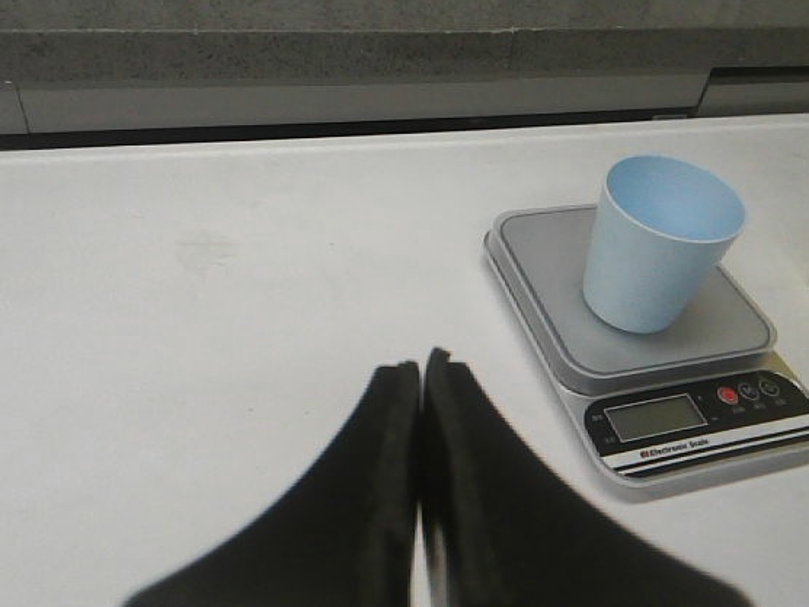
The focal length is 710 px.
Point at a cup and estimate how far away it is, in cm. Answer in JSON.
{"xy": [670, 219], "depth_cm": 42.1}
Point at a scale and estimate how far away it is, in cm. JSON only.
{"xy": [696, 398], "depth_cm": 40.5}
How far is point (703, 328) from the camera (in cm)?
42.6
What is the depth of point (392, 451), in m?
0.09
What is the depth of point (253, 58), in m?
0.54
